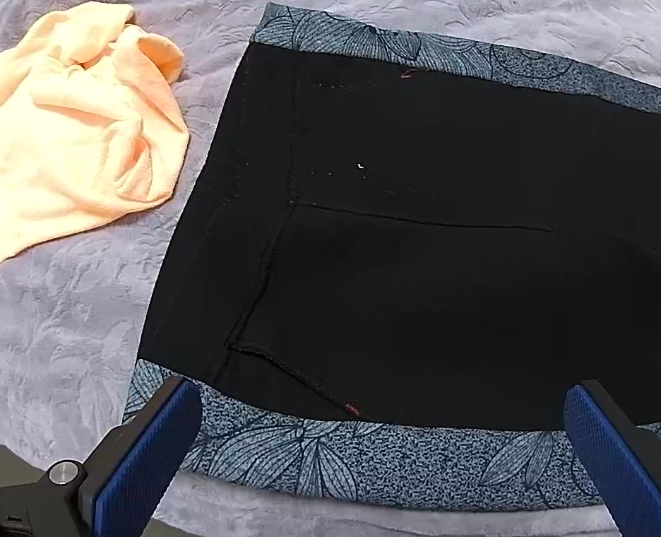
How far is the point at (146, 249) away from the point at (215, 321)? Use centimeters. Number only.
9.1
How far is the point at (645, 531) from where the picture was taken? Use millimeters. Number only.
58
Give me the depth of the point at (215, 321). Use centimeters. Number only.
25.8
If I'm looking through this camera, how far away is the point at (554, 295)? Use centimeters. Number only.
24.0
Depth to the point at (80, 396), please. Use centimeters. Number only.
27.6
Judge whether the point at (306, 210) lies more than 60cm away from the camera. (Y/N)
N.
